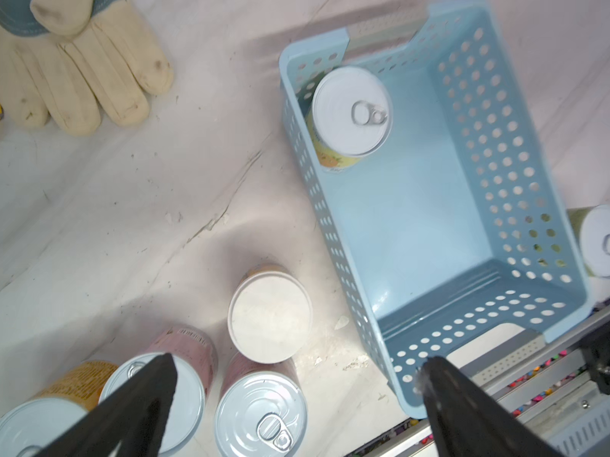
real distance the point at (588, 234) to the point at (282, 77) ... 346 millimetres.
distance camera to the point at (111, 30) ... 239 millimetres.
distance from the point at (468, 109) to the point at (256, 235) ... 265 millimetres.
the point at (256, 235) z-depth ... 270 millimetres.
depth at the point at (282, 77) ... 196 millimetres.
